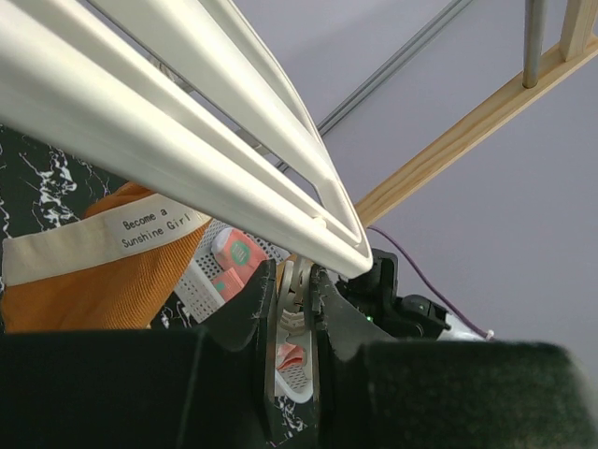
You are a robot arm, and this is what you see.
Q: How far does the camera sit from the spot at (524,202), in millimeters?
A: Depth: 786 mm.
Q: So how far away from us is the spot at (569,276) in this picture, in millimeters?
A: It's about 730 mm away.
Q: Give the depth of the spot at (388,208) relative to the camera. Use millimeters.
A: Roughly 339 mm.
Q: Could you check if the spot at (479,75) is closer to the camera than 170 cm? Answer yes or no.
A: yes
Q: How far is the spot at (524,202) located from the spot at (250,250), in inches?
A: Around 23.7 in, point to point.
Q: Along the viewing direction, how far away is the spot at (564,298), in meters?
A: I'd estimate 0.732 m.
